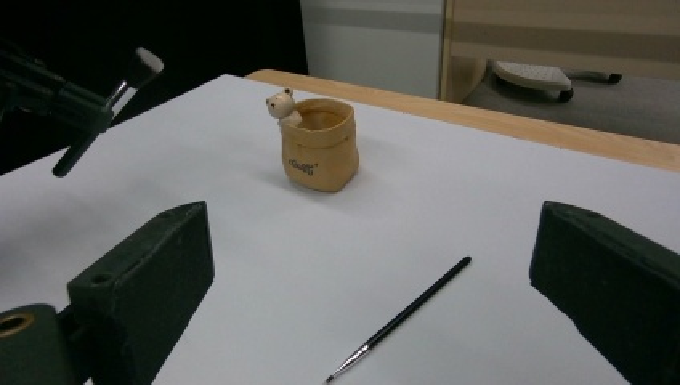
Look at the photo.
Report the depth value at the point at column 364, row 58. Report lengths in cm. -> 166.4 cm
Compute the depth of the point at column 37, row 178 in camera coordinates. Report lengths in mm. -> 460 mm
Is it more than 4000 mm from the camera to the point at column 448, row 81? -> Nope
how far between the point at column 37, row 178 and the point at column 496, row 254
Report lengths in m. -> 0.563 m
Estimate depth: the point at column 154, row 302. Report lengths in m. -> 0.065 m
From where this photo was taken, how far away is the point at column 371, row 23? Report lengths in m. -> 1.547 m
